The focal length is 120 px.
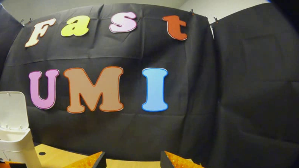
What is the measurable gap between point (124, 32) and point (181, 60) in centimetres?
42.9

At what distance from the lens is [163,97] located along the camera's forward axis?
0.74m

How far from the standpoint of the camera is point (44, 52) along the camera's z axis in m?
0.65

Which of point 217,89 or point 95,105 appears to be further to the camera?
point 217,89

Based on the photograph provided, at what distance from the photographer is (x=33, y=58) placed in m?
0.61

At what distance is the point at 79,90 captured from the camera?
664 millimetres

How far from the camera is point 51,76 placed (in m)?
0.64

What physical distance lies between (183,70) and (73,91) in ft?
2.30

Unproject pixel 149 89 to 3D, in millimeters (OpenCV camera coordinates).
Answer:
(2, 35, 732)

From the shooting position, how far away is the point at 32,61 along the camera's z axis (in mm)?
610

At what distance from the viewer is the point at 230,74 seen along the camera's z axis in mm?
765

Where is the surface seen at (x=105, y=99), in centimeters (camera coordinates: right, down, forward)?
(-25.1, 9.5, 68.4)

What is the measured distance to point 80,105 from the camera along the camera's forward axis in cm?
65.4

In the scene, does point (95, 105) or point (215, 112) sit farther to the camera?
point (215, 112)

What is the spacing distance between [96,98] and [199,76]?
26.80 inches

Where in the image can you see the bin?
[12, 145]

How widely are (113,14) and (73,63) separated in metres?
0.54
